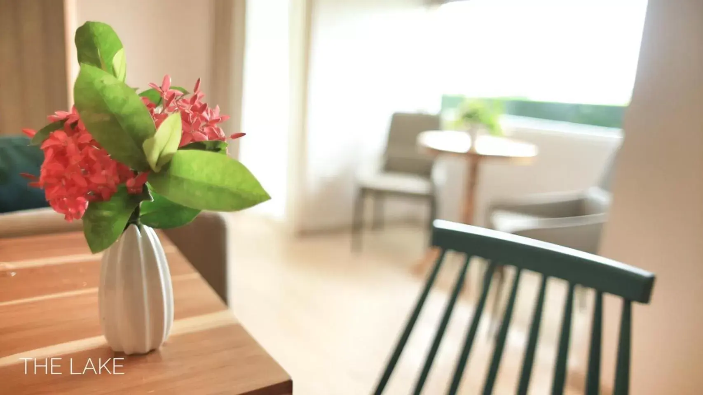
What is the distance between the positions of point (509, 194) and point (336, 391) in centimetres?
217

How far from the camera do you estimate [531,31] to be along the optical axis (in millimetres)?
3324

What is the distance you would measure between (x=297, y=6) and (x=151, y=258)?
9.67 ft

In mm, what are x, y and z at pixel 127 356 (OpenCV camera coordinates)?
(-354, 252, 779)

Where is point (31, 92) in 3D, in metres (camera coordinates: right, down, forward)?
(-1.79, -0.59, 2.77)

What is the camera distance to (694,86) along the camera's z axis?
1508 millimetres

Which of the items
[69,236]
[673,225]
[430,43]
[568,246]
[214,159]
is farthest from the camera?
[430,43]

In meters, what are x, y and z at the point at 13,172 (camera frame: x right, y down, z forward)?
(-1.27, -0.10, 1.86)

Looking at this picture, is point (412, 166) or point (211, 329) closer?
point (211, 329)

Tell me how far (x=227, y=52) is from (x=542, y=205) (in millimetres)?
2468

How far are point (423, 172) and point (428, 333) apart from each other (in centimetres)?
151

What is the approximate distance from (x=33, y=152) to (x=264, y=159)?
1.99 m

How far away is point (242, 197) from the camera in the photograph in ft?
2.05

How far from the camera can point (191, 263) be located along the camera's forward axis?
152 cm

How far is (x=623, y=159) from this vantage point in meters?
1.72

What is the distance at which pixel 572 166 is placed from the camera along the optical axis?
3.06 m

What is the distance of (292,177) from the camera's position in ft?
11.6

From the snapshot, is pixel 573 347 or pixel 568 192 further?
pixel 568 192

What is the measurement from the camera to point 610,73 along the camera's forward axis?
9.79 feet

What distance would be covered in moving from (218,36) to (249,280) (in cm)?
199

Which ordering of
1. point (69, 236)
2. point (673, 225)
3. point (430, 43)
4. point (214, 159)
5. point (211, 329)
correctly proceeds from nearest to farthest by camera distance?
point (214, 159), point (211, 329), point (69, 236), point (673, 225), point (430, 43)

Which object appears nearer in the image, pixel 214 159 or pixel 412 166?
pixel 214 159

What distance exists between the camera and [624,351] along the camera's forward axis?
75 cm
